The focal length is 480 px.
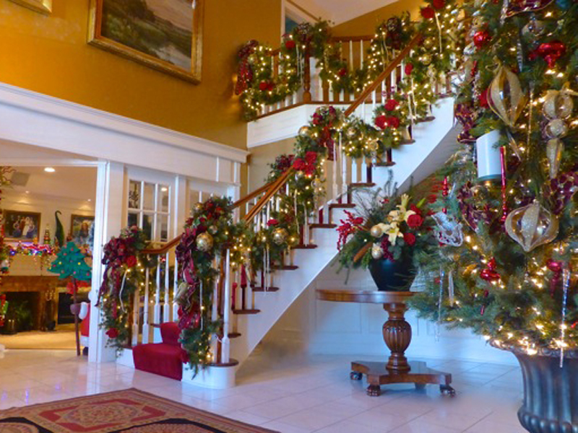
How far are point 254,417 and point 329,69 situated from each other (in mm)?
4681

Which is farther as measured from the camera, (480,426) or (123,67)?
(123,67)

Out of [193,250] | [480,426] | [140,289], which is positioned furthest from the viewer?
[140,289]

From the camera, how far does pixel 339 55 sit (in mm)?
6398

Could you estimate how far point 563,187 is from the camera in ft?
5.46

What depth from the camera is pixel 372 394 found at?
3365 mm

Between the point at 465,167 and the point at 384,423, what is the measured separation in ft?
5.18

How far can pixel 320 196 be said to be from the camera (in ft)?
14.9

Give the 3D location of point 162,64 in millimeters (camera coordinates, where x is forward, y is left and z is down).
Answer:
(5824, 1539, -1856)

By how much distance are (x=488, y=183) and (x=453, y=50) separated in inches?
130

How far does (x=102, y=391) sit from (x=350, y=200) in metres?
2.55

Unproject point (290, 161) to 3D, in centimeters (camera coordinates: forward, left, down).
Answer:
(590, -1, -68)

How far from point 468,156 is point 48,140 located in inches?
160

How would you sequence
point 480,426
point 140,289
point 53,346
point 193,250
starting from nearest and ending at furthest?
point 480,426 → point 193,250 → point 140,289 → point 53,346

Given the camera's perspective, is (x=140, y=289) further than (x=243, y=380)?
Yes

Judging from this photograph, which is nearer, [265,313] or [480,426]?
[480,426]

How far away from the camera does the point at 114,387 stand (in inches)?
142

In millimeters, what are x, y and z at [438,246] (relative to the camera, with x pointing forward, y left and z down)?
(2215, -696, 139)

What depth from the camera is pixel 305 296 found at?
555cm

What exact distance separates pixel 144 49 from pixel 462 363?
16.4 ft

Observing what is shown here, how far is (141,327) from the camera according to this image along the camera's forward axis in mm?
5270

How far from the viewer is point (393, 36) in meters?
6.36

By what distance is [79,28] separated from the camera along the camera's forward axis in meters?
5.04
